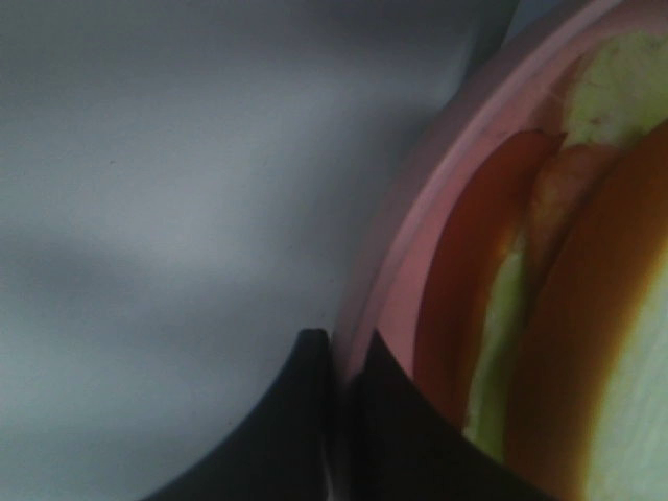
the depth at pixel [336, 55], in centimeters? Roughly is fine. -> 23
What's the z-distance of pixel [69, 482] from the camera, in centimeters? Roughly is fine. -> 20
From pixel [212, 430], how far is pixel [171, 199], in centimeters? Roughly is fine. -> 10
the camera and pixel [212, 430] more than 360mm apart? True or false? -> False.
